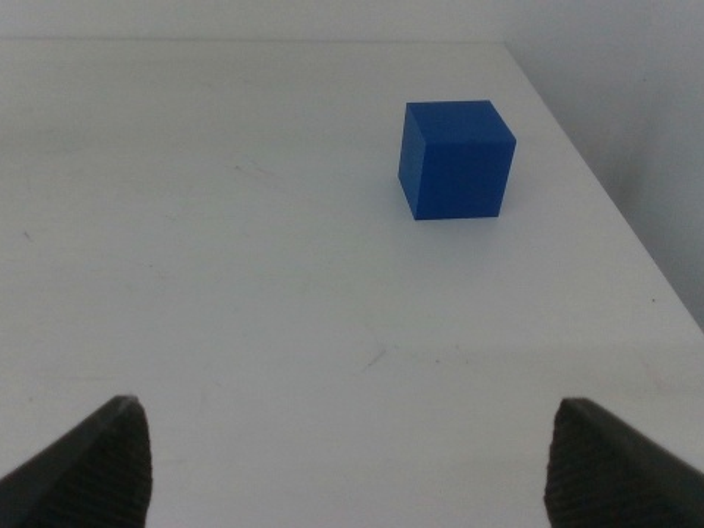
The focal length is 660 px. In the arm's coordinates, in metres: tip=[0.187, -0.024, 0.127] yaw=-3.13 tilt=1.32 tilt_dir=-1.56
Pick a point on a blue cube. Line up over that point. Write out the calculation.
Blue cube: pixel (458, 159)
Going straight down, the gripper lands: below the picture
Gap right in the picture ≈ 0.070 m
Gap up in the picture ≈ 0.251 m
Picture right, in the arm's axes = (cos(yaw), sin(yaw)) = (cos(-3.13), sin(-3.13)) = (-1.000, -0.012)
Picture up, in the arm's axes = (-sin(yaw), cos(yaw)) = (0.012, -1.000)
Move = gap right × picture right + gap up × picture up = 0.070 × (-1.000, -0.012) + 0.251 × (0.012, -1.000) = (-0.067, -0.252) m
Goal = tip + move = (0.187, -0.024) + (-0.067, -0.252) = (0.120, -0.276) m
Distance to move = √((-0.067)² + (-0.252)²) = 0.261 m
Lined up to begin with (within 0.02 m)? 0.261 ≥ 0.02, so no
